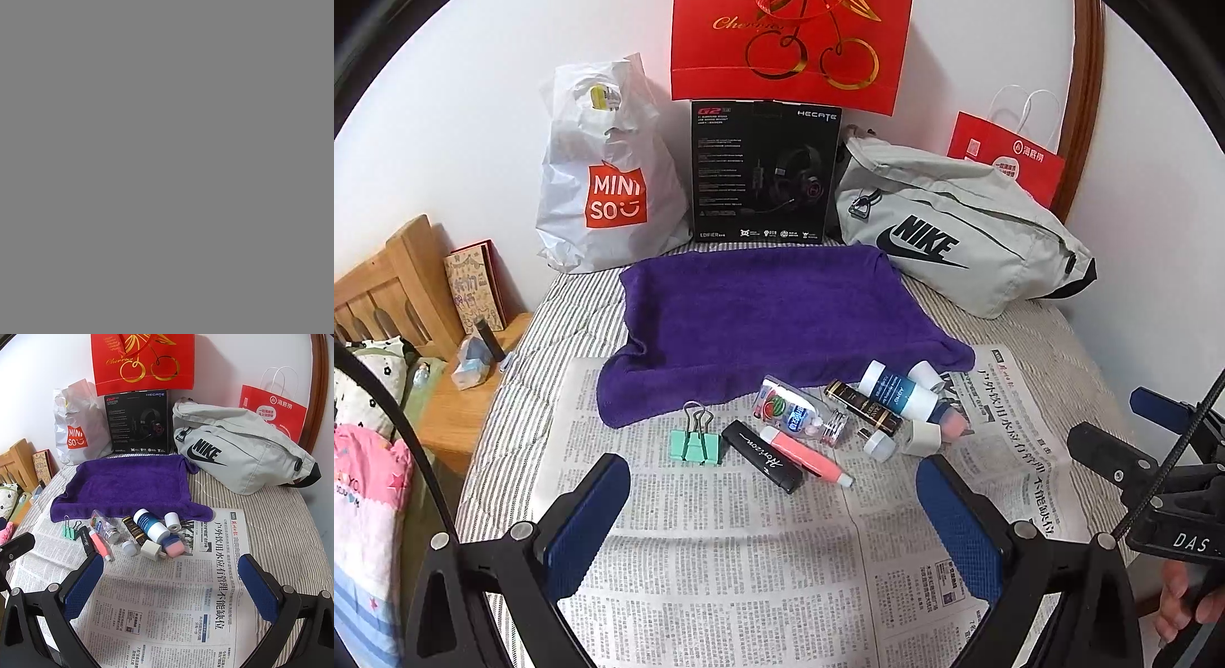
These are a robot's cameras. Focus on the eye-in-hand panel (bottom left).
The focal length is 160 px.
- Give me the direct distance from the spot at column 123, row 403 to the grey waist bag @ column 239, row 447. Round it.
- 37 cm
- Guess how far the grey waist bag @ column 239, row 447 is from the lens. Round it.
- 33 cm
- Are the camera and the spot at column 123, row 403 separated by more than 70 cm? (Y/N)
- N
